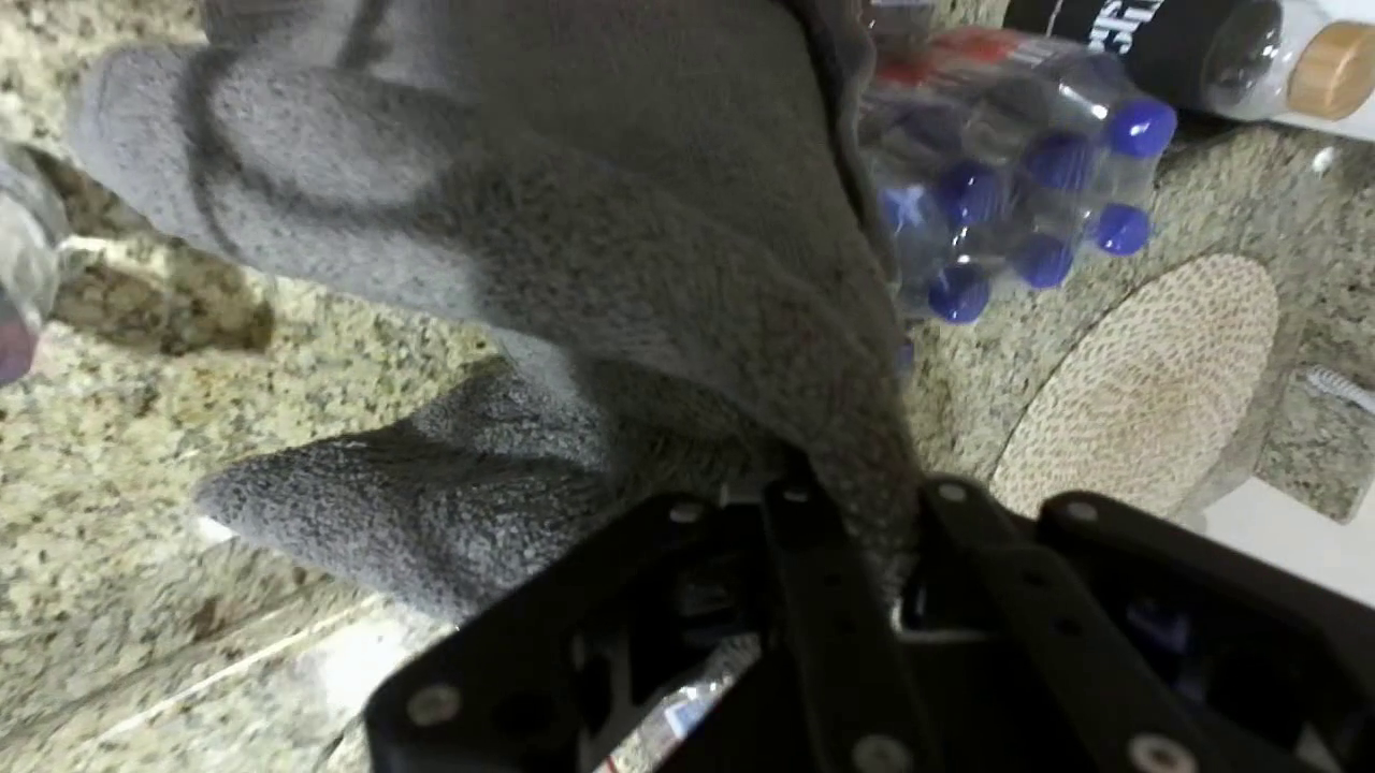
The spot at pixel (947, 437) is 121 mm above the work surface.
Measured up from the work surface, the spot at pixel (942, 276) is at 124 mm.
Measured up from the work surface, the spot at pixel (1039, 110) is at 139 mm.
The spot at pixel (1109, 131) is 174 mm above the work surface.
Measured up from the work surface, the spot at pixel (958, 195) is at 148 mm.
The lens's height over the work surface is 458 mm.
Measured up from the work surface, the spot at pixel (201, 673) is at 60 mm.
